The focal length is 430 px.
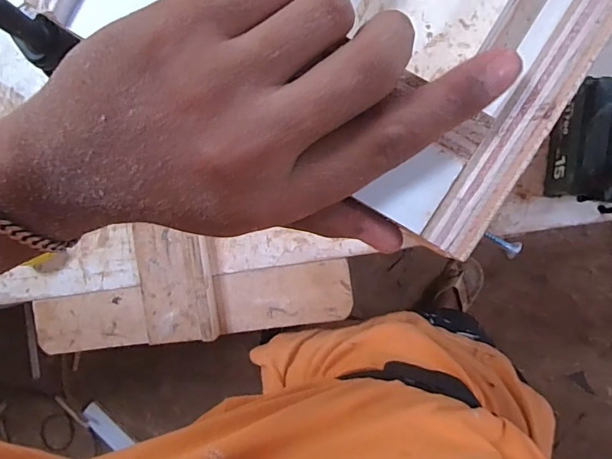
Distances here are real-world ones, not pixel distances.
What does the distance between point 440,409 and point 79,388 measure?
1456mm

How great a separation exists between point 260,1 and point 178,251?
20.47 inches

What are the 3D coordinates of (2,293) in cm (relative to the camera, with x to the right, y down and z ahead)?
(-48.0, 10.1, 66.1)

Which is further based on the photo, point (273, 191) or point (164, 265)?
point (164, 265)

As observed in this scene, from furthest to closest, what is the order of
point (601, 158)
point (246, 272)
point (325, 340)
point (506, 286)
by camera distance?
point (506, 286) → point (246, 272) → point (325, 340) → point (601, 158)

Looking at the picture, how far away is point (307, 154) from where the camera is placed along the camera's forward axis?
0.142m

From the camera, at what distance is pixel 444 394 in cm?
41.7

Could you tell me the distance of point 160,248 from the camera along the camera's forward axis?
2.018 feet

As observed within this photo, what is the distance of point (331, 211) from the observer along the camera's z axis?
166 mm

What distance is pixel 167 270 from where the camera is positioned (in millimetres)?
616

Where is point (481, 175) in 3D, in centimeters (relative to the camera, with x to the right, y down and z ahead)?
(6.1, -1.9, 15.5)

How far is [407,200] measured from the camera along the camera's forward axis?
15.6cm

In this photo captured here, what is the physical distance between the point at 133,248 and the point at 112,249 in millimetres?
37

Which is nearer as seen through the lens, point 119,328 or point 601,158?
point 601,158

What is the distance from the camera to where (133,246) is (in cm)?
62.6

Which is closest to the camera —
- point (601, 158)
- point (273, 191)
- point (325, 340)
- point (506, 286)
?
point (273, 191)

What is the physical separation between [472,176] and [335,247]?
455 mm

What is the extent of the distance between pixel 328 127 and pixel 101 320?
2.027 ft

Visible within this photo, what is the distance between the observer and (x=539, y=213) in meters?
0.581

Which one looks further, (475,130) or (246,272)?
(246,272)

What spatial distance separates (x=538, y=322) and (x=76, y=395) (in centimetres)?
151.1

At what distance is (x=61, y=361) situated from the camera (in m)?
1.474

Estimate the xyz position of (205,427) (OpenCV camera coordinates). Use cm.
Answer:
(-7.5, 14.8, 32.0)
